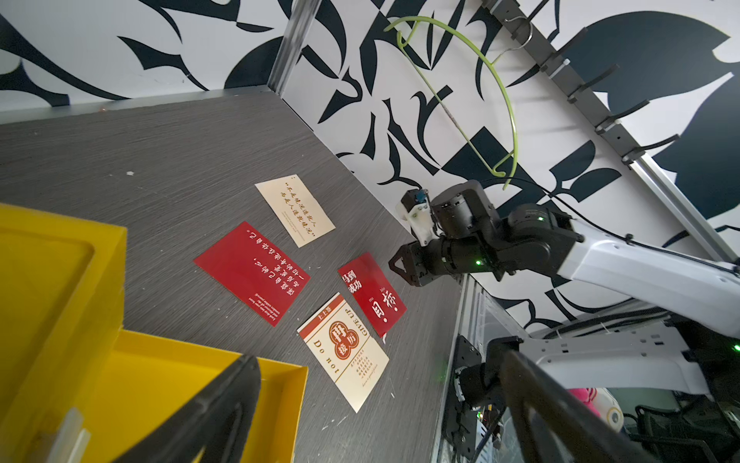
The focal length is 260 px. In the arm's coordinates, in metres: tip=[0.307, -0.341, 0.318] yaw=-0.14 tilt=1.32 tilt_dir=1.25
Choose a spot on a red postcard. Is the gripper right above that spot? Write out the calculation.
Red postcard: pixel (245, 262)
Where the gripper would land: (214, 457)
Error right in the image ≈ -0.045 m (measured in the arm's xy plane; from this camera angle, the point appears right of the landing spot)
Error up in the image ≈ 0.212 m
Image right, in the arm's axes = (cos(yaw), sin(yaw)) = (cos(-0.14), sin(-0.14)) = (0.990, -0.140)
Image up, in the arm's axes = (-sin(yaw), cos(yaw)) = (0.140, 0.990)
Move = error right × image right + error up × image up = -0.045 × (0.990, -0.140) + 0.212 × (0.140, 0.990) = (-0.015, 0.216) m
Goal = tip + move = (0.307, -0.341) + (-0.015, 0.216) = (0.292, -0.125) m
Distance to move = √((-0.015)² + 0.216²) = 0.217 m
Lined up (within 0.02 m)? 0.217 ≥ 0.02, so no
